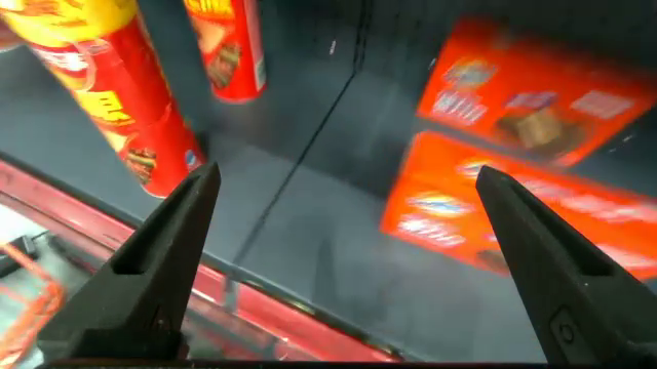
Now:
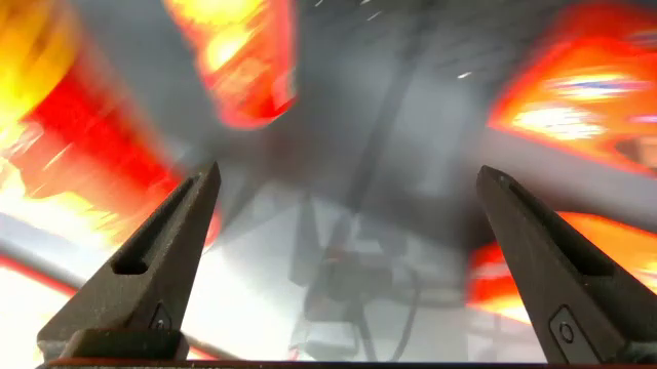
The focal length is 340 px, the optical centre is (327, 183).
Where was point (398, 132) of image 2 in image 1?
[340, 115]
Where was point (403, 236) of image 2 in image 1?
[332, 187]
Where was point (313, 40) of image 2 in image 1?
[280, 44]
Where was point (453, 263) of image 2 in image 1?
[368, 208]
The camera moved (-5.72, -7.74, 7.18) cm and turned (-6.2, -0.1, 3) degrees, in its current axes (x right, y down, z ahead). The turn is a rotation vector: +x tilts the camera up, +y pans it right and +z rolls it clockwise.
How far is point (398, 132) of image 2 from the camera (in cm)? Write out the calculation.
Same point in image 1: (340, 115)
Lens distortion: small
Corrected for the turn = (340, 115) rotated by (6.2, 0.1, -3) degrees = (336, 75)
Parallax in x = 336 - 398 = -62 px
Pixels from centre = 336 - 327 = 9 px
Depth = (focal length * move right - pixels from centre * move ahead) / parallax = (340 * (-5.72) - 9 * 7.18) / (-62) = (-1944.8 - 64.62) / (-62) = -2009.42 / (-62) = 32.4 cm
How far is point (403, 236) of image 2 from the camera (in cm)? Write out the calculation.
Same point in image 1: (332, 187)
Lens distortion: small
Corrected for the turn = (332, 187) rotated by (6.2, 0.1, -3) degrees = (332, 150)
Parallax in y = 150 - 236 = -86 px
Pixels from centre = 150 - 183 = -33 px
Depth = (focal length * move down - pixels from centre * move ahead) / parallax = (340 * (-7.74) - (-33) * 7.18) / (-86) = (-2631.6 - (-236.94)) / (-86) = -2394.66 / (-86) = 27.8 cm
